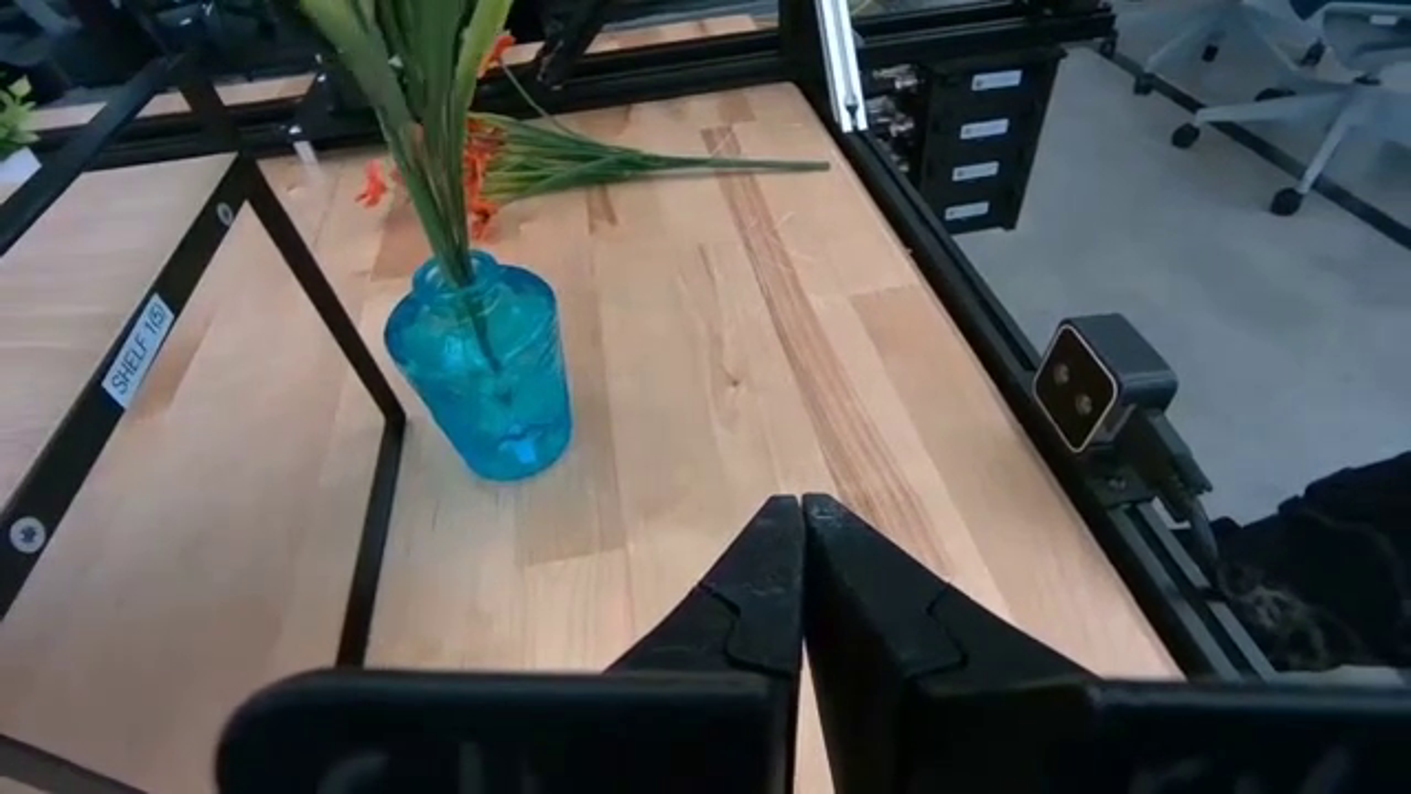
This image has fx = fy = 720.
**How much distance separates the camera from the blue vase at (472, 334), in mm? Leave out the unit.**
282

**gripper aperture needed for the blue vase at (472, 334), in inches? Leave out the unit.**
2.5

